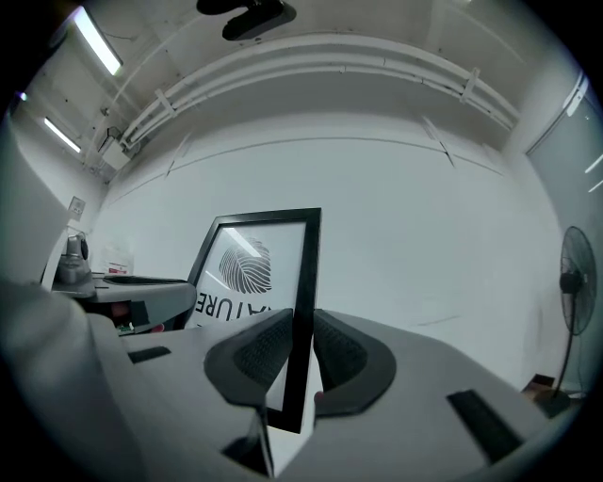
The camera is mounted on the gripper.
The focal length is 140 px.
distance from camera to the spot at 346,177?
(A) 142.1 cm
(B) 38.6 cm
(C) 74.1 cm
(C) 74.1 cm
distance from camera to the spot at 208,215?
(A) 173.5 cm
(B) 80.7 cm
(B) 80.7 cm
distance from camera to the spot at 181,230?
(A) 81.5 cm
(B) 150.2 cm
(A) 81.5 cm
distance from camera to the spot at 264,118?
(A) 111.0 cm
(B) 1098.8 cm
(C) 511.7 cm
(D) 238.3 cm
(A) 111.0 cm
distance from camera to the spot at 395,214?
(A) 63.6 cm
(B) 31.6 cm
(A) 63.6 cm
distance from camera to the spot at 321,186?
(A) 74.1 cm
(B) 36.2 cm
(A) 74.1 cm
